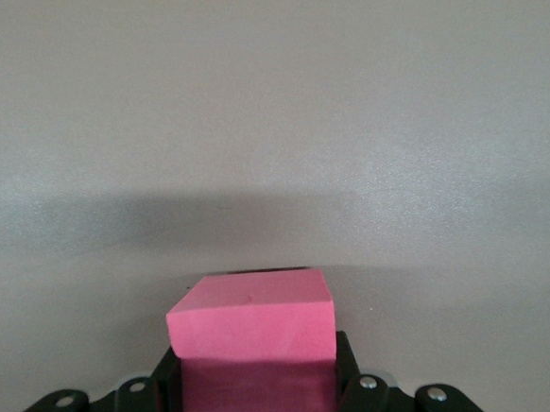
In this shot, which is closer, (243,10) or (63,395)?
(63,395)

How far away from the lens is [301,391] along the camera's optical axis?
12.6 cm

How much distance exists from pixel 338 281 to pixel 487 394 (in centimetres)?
10.1

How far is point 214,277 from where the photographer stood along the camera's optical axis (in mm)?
190

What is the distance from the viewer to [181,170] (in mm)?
201

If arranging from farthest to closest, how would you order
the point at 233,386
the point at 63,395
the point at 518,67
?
1. the point at 518,67
2. the point at 233,386
3. the point at 63,395

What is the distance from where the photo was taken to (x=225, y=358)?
0.415ft

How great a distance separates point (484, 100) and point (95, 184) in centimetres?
21.5

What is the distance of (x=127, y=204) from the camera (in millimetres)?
203

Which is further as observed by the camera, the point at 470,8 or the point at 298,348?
the point at 470,8

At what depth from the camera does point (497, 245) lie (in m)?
0.19

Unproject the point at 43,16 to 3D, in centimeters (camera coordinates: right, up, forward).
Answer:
(-12.7, 10.4, 20.5)

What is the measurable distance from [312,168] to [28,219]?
0.524 feet

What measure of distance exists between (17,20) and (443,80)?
23.4 centimetres

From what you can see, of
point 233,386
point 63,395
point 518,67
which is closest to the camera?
point 63,395

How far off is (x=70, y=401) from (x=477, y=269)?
0.621 ft

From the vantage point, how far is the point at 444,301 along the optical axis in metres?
0.19

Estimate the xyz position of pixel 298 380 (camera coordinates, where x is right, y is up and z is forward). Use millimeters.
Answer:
(8, -61, 126)

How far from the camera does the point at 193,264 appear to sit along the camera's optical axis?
0.657ft

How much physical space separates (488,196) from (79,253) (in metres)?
0.22

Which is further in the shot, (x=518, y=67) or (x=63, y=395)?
(x=518, y=67)

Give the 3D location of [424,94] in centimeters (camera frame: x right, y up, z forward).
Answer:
(8.0, 6.0, 19.2)

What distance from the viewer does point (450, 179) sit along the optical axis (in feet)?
0.63
